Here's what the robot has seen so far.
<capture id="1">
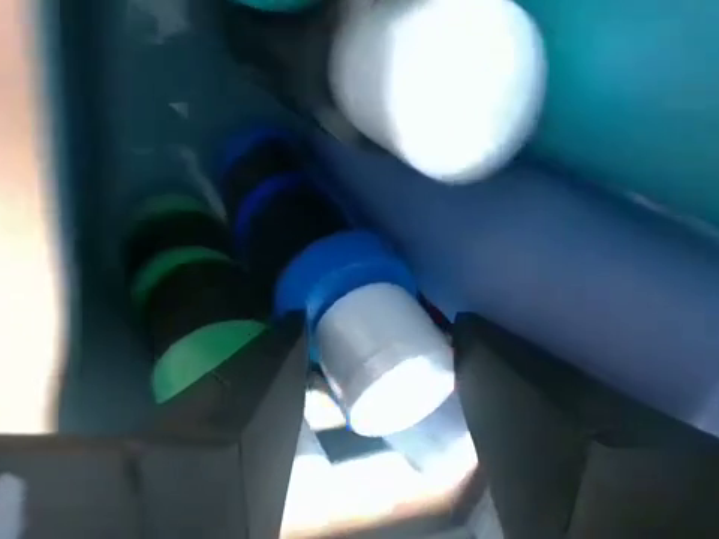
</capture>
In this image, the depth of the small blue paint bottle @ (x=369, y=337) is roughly 9.5 cm.
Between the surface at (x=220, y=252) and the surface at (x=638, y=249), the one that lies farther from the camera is the surface at (x=220, y=252).
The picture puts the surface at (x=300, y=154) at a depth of 15.2 cm.
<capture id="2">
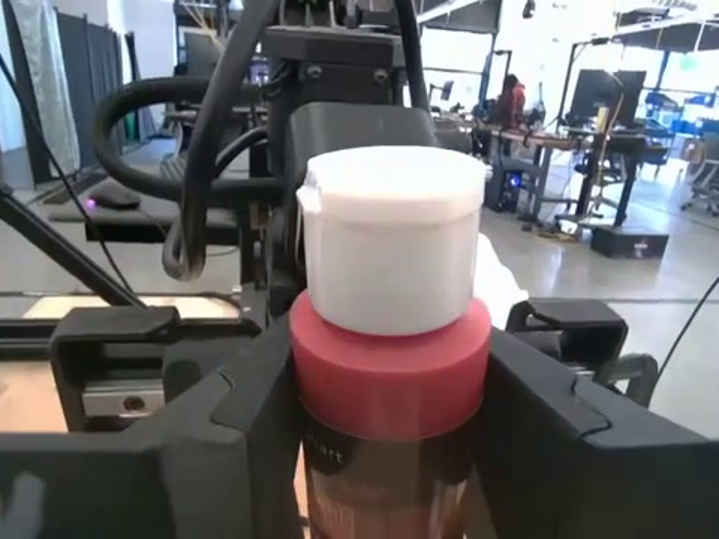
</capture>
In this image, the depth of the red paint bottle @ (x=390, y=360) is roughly 7.5 cm.
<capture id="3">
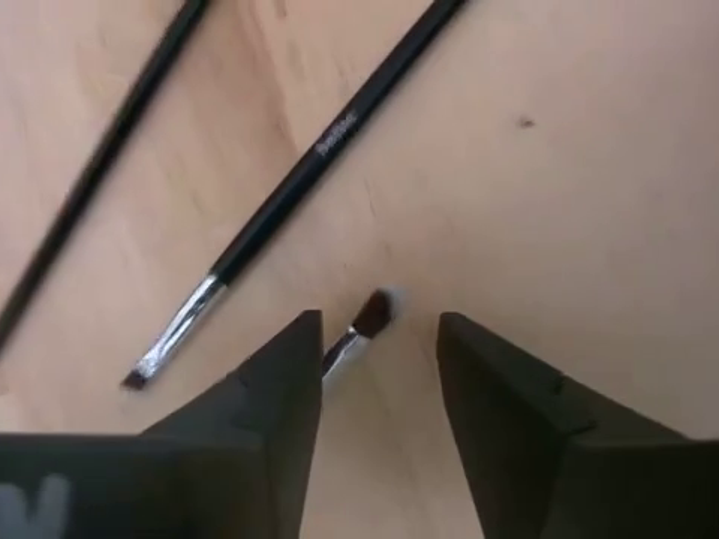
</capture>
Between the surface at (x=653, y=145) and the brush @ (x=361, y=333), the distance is 7.8 cm.
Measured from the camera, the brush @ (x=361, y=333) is 11.5 cm away.
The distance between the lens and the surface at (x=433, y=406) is 11.4 cm.
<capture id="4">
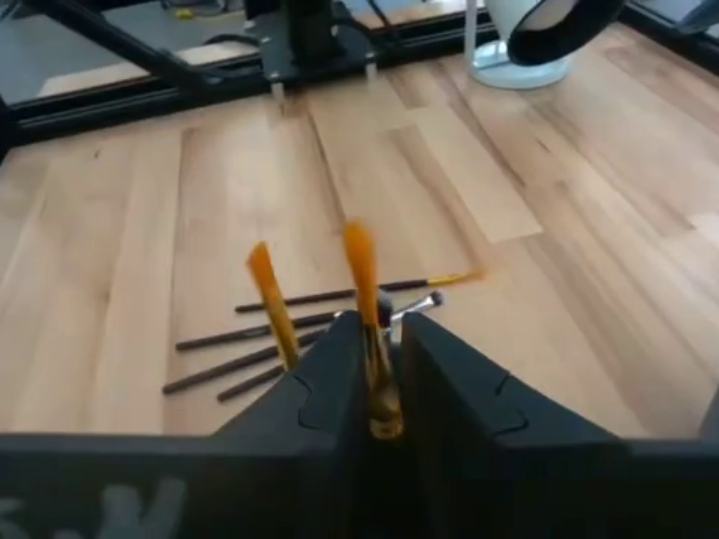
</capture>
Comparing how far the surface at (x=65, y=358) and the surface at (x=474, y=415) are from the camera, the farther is the surface at (x=65, y=358).
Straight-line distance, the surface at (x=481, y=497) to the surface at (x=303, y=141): 44.1 cm.
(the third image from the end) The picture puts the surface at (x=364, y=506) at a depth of 8.5 cm.
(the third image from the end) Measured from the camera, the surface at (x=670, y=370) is 244.6 cm away.
